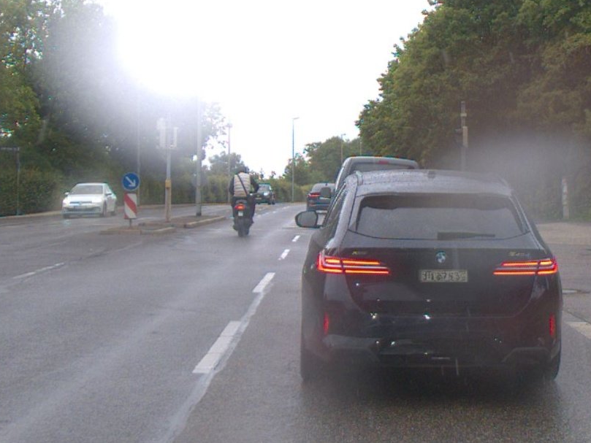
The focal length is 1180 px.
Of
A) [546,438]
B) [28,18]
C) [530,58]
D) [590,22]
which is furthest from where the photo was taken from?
[28,18]

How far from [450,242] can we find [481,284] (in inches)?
12.7

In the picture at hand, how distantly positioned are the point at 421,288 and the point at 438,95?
54792mm

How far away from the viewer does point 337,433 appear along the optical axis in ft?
24.6

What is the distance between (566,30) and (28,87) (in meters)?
35.0

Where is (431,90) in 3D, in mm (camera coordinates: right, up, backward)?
(6764, 6189, -58205)

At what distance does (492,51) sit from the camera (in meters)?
53.6

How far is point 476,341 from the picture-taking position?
753cm

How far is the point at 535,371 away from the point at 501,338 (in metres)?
0.30

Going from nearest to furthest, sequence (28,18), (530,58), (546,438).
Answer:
(546,438)
(530,58)
(28,18)

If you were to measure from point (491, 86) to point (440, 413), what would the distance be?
47045mm

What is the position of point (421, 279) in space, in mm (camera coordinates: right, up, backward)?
(802, -355, -7485)

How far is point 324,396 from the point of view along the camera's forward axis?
25.2 ft

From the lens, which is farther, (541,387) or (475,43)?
(475,43)

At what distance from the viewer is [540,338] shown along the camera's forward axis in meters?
7.47

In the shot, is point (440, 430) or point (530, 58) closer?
point (440, 430)

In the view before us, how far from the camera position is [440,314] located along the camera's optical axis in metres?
7.48

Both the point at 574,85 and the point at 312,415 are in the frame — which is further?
the point at 574,85

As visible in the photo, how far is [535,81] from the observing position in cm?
4893

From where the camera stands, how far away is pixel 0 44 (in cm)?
6313

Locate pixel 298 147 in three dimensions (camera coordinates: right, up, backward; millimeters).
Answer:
(22, 452, -7566)

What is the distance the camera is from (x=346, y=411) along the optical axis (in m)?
7.53

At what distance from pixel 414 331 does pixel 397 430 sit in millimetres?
594
